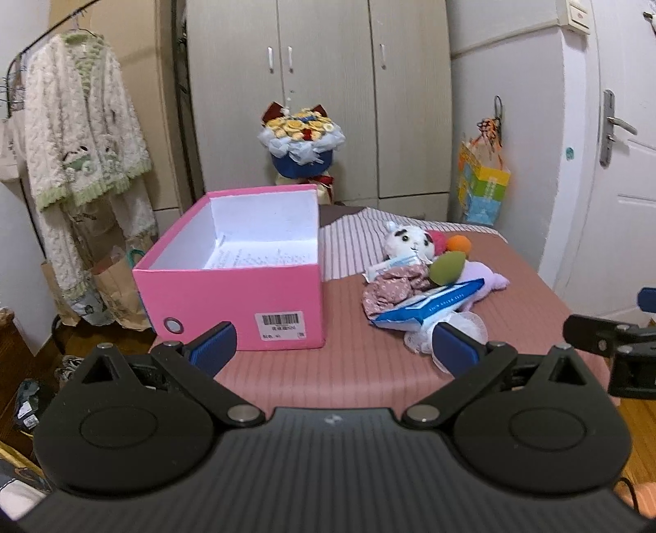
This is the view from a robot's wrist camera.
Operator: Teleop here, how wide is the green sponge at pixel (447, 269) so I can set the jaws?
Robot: about 55 millimetres
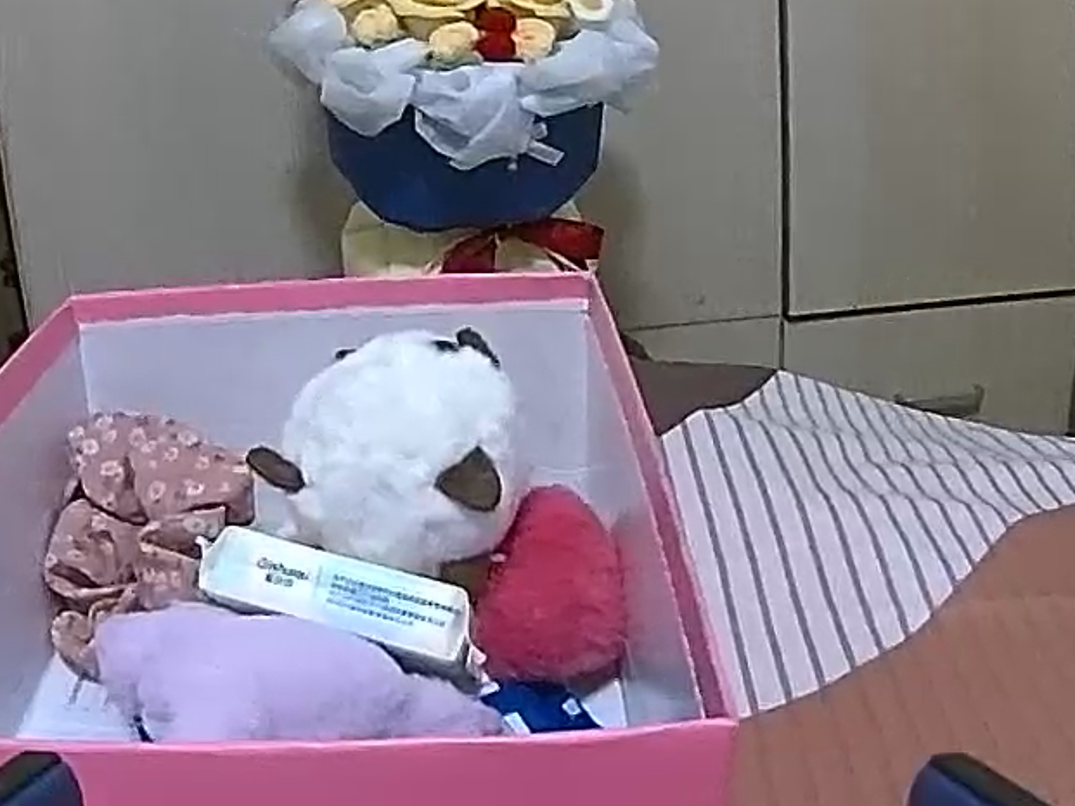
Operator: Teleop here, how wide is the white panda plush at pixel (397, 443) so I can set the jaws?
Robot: about 71 millimetres
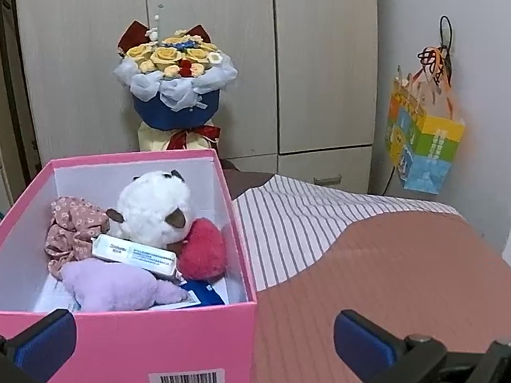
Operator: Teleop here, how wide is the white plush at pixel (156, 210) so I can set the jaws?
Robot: about 72 millimetres
